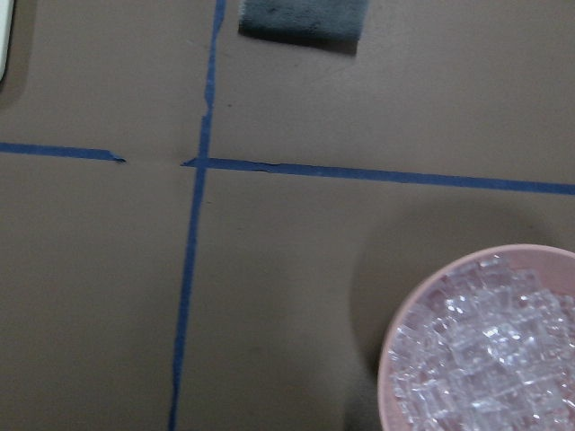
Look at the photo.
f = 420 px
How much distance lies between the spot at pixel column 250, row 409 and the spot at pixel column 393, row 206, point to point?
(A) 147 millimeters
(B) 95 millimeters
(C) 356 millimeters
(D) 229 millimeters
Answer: D
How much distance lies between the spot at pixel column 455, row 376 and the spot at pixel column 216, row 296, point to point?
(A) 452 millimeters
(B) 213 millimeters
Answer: B
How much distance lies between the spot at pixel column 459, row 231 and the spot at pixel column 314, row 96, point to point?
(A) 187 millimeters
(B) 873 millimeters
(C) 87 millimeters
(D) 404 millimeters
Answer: A
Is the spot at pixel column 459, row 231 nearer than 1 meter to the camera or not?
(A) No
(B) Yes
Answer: B
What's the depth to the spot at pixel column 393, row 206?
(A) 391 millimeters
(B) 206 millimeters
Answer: A
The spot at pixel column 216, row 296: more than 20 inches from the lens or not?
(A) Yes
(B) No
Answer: B
